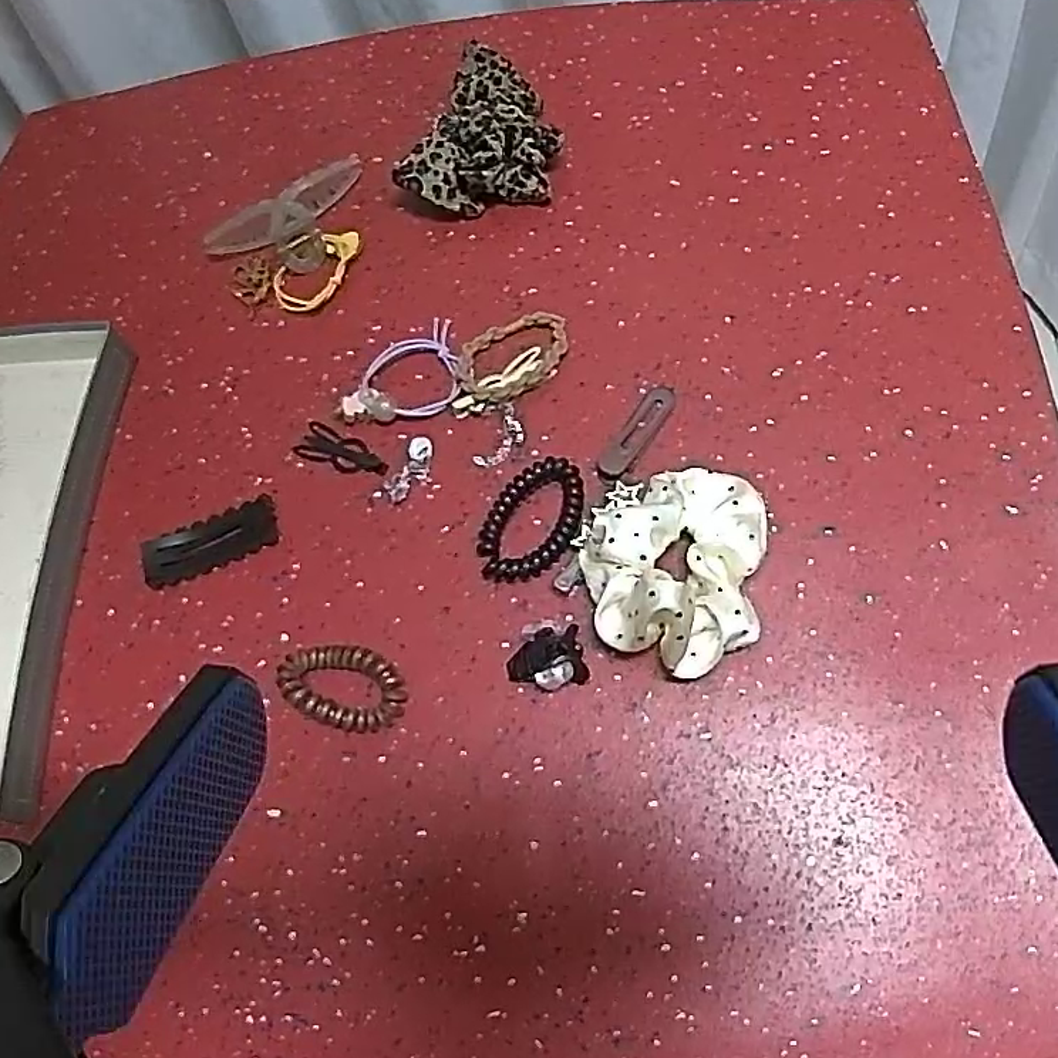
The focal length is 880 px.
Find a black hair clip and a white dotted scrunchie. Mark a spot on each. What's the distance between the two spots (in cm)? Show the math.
Black hair clip: at (208, 543), depth ≈ 39.6 cm
White dotted scrunchie: at (697, 613), depth ≈ 34.5 cm
Gap in the image plane ≈ 23.5 cm
Depth gap = 39.6 - 34.5 = 5.1 cm
Total distance = √(gap in the image plane² + depth gap²) = √(23.5² + 5.1²) = 24.0 cm
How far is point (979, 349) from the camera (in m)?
0.43
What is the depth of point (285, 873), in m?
0.33
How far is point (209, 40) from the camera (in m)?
0.70
